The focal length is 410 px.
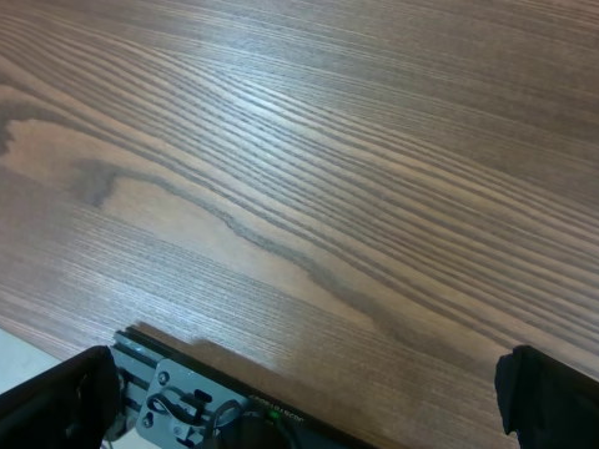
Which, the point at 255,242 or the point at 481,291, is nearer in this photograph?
the point at 481,291

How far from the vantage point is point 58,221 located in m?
0.382

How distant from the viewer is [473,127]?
0.302 m

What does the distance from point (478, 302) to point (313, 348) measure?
13.2 cm

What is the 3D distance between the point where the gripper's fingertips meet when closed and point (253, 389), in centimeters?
26.1

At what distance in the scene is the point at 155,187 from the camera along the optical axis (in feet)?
1.184

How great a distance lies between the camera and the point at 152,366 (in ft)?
1.080

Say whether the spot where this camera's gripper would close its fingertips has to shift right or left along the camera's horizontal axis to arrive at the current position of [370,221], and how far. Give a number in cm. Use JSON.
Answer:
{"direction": "right", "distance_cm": 5.3}

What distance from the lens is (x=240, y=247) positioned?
1.120 ft

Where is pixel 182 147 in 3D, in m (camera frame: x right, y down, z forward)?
(-0.101, -0.067, 0.356)

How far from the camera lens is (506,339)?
0.960 ft

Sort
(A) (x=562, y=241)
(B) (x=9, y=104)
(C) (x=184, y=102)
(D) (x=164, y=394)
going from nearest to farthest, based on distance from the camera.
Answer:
1. (A) (x=562, y=241)
2. (D) (x=164, y=394)
3. (C) (x=184, y=102)
4. (B) (x=9, y=104)

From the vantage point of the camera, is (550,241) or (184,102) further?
(184,102)

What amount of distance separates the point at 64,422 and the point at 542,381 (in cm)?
9.5

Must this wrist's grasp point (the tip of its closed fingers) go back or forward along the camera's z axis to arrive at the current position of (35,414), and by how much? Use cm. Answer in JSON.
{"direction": "back", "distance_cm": 2.5}

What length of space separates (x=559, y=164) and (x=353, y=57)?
0.176m

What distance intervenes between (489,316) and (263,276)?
0.178 metres

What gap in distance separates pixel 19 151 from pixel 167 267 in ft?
0.629

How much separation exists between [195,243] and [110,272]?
86mm

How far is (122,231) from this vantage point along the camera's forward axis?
0.366 m

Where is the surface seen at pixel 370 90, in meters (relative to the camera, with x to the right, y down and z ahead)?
(0.056, -0.107, 0.321)

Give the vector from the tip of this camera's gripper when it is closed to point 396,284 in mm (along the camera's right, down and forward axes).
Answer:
(72, 13, 217)

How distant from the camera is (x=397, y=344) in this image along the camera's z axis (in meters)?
0.310

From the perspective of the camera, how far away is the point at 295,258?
33.1cm

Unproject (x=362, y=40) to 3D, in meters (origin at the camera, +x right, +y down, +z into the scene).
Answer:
(0.051, -0.148, 0.324)

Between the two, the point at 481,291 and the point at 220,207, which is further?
the point at 220,207

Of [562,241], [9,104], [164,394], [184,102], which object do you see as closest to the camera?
[562,241]
